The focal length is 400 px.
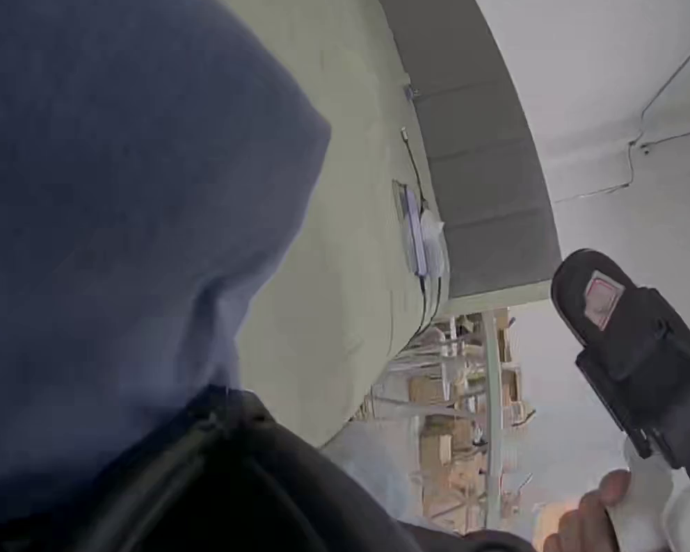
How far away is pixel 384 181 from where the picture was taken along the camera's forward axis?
51.4 cm

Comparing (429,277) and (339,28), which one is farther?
(429,277)

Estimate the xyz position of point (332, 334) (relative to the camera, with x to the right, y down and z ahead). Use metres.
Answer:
(-0.008, 0.042, 0.287)

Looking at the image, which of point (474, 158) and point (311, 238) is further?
point (474, 158)

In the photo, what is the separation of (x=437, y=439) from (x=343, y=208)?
11.181ft

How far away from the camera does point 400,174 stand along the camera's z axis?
659mm

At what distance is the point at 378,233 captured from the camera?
17.69 inches

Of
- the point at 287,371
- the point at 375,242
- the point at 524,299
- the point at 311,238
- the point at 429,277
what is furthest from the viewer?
the point at 524,299

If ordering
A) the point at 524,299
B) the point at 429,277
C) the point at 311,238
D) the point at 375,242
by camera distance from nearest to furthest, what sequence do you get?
the point at 311,238 < the point at 375,242 < the point at 429,277 < the point at 524,299

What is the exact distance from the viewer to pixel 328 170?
307 millimetres

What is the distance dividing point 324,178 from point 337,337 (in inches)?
4.75

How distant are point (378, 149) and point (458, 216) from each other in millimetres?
454

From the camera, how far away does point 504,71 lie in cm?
87.1

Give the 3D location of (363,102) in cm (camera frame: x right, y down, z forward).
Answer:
(3.2, -21.9, 47.9)

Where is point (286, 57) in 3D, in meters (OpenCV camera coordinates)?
(-0.035, -0.154, 0.249)

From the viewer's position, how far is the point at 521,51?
1985mm

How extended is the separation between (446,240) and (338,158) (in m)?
0.629

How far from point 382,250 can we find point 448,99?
0.627 m

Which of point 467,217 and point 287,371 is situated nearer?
point 287,371

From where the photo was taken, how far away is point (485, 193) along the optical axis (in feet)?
2.927

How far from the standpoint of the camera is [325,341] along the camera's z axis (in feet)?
0.902

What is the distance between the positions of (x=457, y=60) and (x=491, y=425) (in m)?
0.908

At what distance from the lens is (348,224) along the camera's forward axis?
1.132 ft
